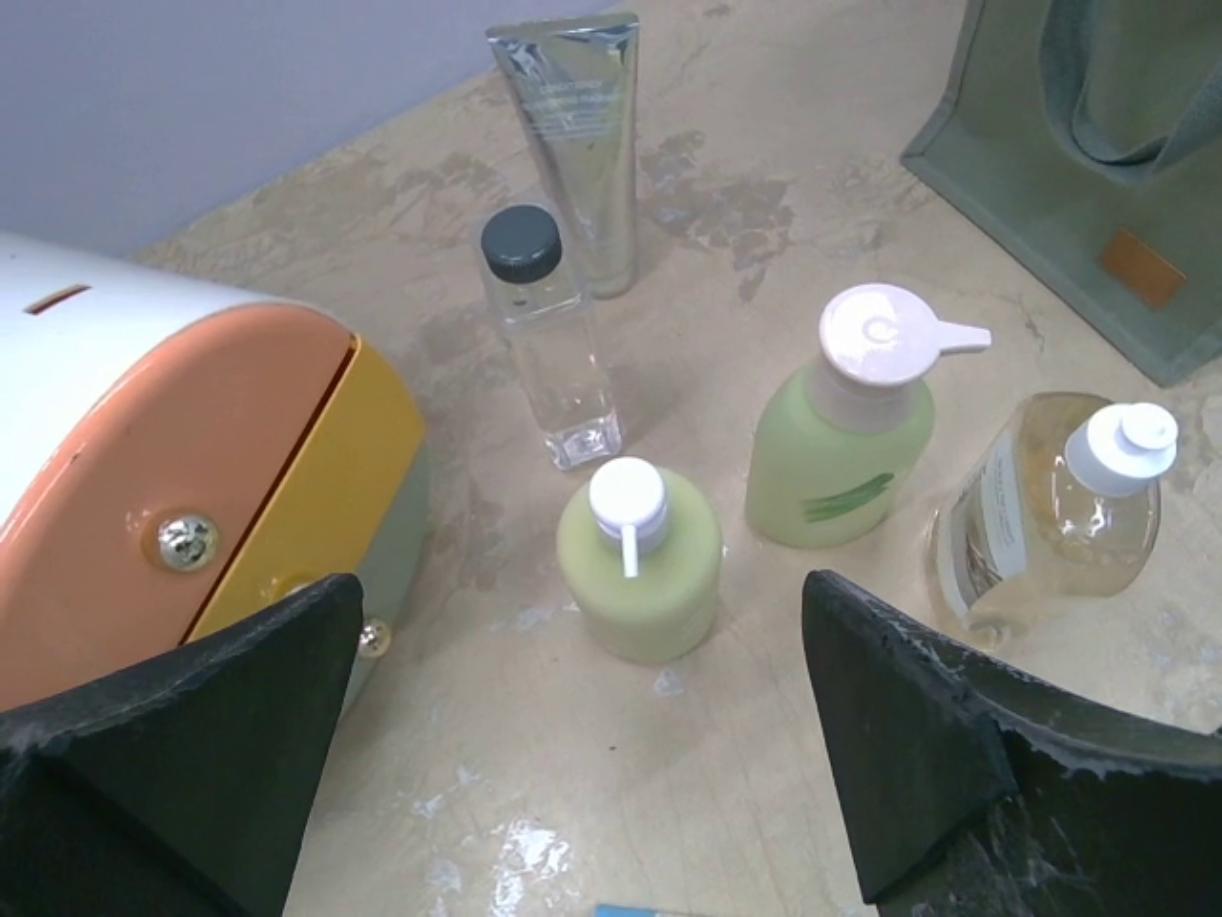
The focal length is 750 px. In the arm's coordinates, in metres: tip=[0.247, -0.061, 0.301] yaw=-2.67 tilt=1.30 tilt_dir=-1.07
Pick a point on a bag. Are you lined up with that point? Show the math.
Bag: at (1072, 138)
Spot straight below the gripper: (657, 745)
Error right in the image ≈ 0.230 m
Error up in the image ≈ 0.275 m
Image right, in the arm's axes = (cos(yaw), sin(yaw)) = (cos(-2.67), sin(-2.67)) = (-0.891, -0.454)
Image up, in the arm's axes = (-sin(yaw), cos(yaw)) = (0.454, -0.891)
Move = error right × image right + error up × image up = 0.230 × (-0.891, -0.454) + 0.275 × (0.454, -0.891) = (-0.080, -0.349) m
Goal = tip + move = (0.247, -0.061) + (-0.080, -0.349) = (0.167, -0.410) m
Length of the move = √((-0.080)² + (-0.349)²) = 0.358 m
Lined up (within 0.02 m)? 0.358 ≥ 0.02, so no
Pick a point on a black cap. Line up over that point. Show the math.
Black cap: at (520, 239)
Spot straight below the gripper: (657, 745)
Error right in the image ≈ -0.046 m
Error up in the image ≈ 0.194 m
Image right, in the arm's axes = (cos(yaw), sin(yaw)) = (cos(-2.67), sin(-2.67)) = (-0.891, -0.454)
Image up, in the arm's axes = (-sin(yaw), cos(yaw)) = (0.454, -0.891)
Move = error right × image right + error up × image up = -0.046 × (-0.891, -0.454) + 0.194 × (0.454, -0.891) = (0.129, -0.152) m
Goal = tip + move = (0.247, -0.061) + (0.129, -0.152) = (0.376, -0.213) m
Length of the move = √(0.129² + (-0.152)²) = 0.199 m
Lined up before the move (within 0.02 m)? 0.199 ≥ 0.02, so no
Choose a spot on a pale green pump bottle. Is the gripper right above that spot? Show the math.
Pale green pump bottle: at (846, 428)
Spot straight below the gripper: (657, 745)
Error right in the image ≈ 0.093 m
Error up in the image ≈ 0.112 m
Image right, in the arm's axes = (cos(yaw), sin(yaw)) = (cos(-2.67), sin(-2.67)) = (-0.891, -0.454)
Image up, in the arm's axes = (-sin(yaw), cos(yaw)) = (0.454, -0.891)
Move = error right × image right + error up × image up = 0.093 × (-0.891, -0.454) + 0.112 × (0.454, -0.891) = (-0.032, -0.142) m
Goal = tip + move = (0.247, -0.061) + (-0.032, -0.142) = (0.215, -0.203) m
Length of the move = √((-0.032)² + (-0.142)²) = 0.146 m
Lined up (within 0.02 m)? 0.146 ≥ 0.02, so no
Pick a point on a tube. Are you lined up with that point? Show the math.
Tube: at (566, 67)
Spot straight below the gripper: (657, 745)
Error right in the image ≈ -0.028 m
Error up in the image ≈ 0.310 m
Image right, in the arm's axes = (cos(yaw), sin(yaw)) = (cos(-2.67), sin(-2.67)) = (-0.891, -0.454)
Image up, in the arm's axes = (-sin(yaw), cos(yaw)) = (0.454, -0.891)
Move = error right × image right + error up × image up = -0.028 × (-0.891, -0.454) + 0.310 × (0.454, -0.891) = (0.166, -0.263) m
Goal = tip + move = (0.247, -0.061) + (0.166, -0.263) = (0.413, -0.324) m
Length of the move = √(0.166² + (-0.263)²) = 0.311 m
Lined up (within 0.02 m)? 0.311 ≥ 0.02, so no
